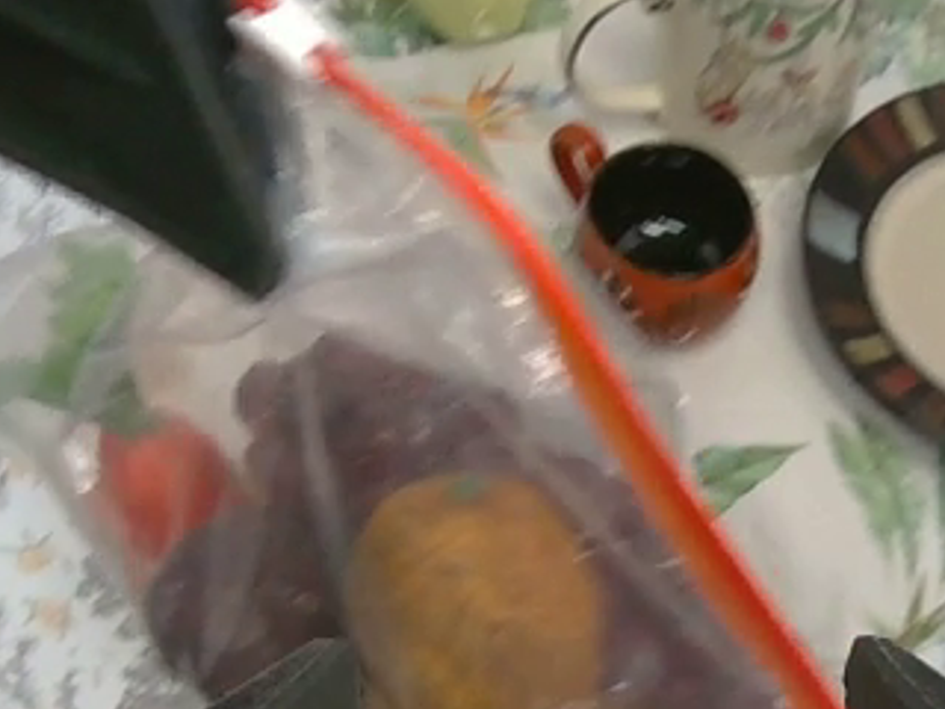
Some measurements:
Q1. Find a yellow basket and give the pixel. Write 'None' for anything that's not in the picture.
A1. None

Q2. Figure out whether the small red cup at <668, 240> lies left or right of the hand. Write 'None' for anything that's not in the picture.
A2. right

Q3. How far apart are the fingertips and the red-orange zip strip at <586, 367>? (Unit: centimetres) Roughly is fine. Write 'None' for anything that's not in the picture.
A3. ~7 cm

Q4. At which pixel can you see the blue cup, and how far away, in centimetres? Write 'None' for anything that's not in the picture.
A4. None

